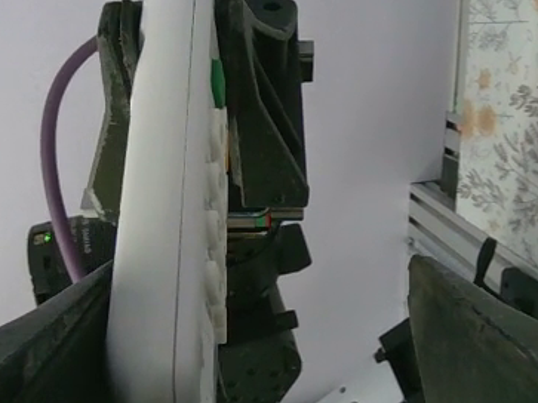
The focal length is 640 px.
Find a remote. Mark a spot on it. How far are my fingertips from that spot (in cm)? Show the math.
Where the fingertips would meet: at (273, 273), depth ≈ 14.9 cm
Remote: at (174, 203), depth ≈ 11.9 cm
Forward = object depth - fingertip depth = 11.9 - 14.9 = -3.0 cm
Right of the fingertips ≈ -1.8 cm
Down from the fingertips ≈ -1.6 cm
Straight-line distance = √(forward² + right² + down²) = √((-3.0)² + (-1.8)² + (-1.6)²) = 3.8 cm
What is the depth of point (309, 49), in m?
0.273
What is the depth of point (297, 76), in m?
0.240
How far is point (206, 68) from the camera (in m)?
0.137
